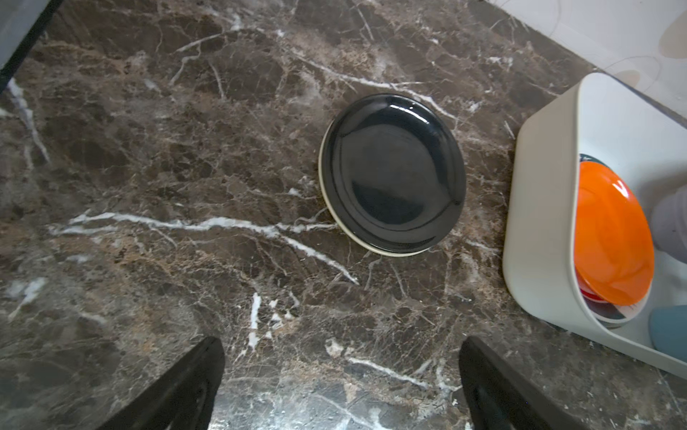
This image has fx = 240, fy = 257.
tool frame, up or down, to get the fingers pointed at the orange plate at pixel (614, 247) down
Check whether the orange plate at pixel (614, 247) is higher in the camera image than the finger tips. yes
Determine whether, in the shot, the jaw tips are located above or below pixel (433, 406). above
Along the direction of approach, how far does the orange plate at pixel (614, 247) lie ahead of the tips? 0.171 meters
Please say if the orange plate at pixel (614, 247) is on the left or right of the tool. right
